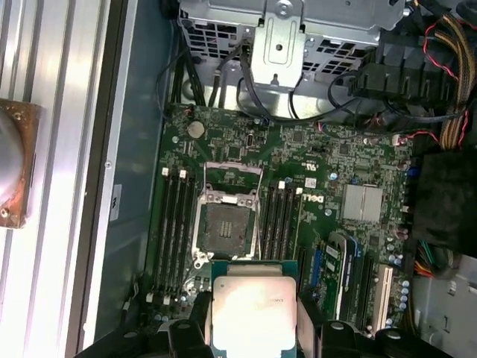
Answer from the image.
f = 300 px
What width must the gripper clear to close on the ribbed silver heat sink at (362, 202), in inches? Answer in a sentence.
The real width of the ribbed silver heat sink at (362, 202) is roughly 1.8in.

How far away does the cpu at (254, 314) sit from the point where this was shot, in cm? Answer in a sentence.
The camera is separated from the cpu at (254, 314) by 15.0cm.

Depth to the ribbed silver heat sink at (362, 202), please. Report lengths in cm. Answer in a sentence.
From the viewpoint of this photo, the ribbed silver heat sink at (362, 202) is 35.2cm away.

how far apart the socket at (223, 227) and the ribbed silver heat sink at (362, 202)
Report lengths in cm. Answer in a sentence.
From the socket at (223, 227) to the ribbed silver heat sink at (362, 202) it is 16.9cm.

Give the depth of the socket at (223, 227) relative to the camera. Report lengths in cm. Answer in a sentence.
Looking through the camera, the socket at (223, 227) is about 35.6cm away.

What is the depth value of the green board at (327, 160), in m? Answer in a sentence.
The green board at (327, 160) appears at a camera distance of 0.360m.

